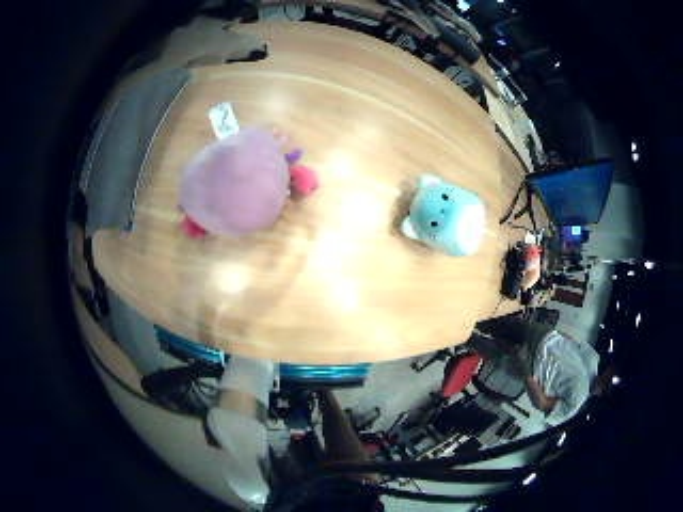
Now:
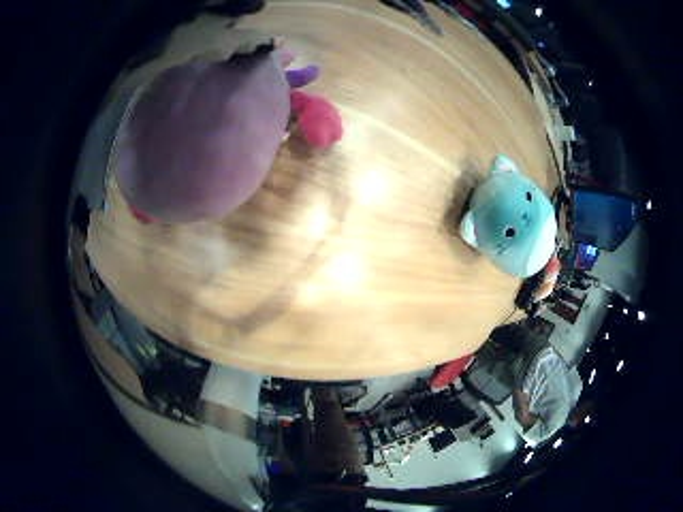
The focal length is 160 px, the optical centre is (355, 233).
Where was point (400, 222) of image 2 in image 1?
[360, 232]
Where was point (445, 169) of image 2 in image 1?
[388, 192]
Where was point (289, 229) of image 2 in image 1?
[292, 244]
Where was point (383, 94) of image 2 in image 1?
[339, 154]
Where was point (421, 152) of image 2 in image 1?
[368, 186]
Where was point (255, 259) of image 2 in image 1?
[271, 265]
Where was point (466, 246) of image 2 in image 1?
[413, 242]
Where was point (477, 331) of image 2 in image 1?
[459, 317]
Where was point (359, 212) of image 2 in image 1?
[333, 229]
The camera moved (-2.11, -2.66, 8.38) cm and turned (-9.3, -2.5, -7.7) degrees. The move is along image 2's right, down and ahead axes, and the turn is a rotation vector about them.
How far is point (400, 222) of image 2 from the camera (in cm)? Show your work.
Match in image 1: (360, 232)
Lens distortion: small
Corrected for the turn = (360, 232) rotated by (9.3, 2.5, 7.7) degrees = (369, 207)
Parallax in x = 369 − 400 = -31 px
Pixels from centre = 369 − 355 = 14 px
Depth = (focal length × move right − pixels from centre × move ahead) ÷ parallax = (160 × (-2.11) − 14 × 8.38) ÷ (-31) = (-337.6 − 117.32) ÷ (-31) = -454.92 ÷ (-31) = 14.7 cm
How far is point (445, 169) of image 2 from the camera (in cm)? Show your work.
Match in image 1: (388, 192)
Lens distortion: too large to triangulate
Depth by eye ≈ 14.3 cm
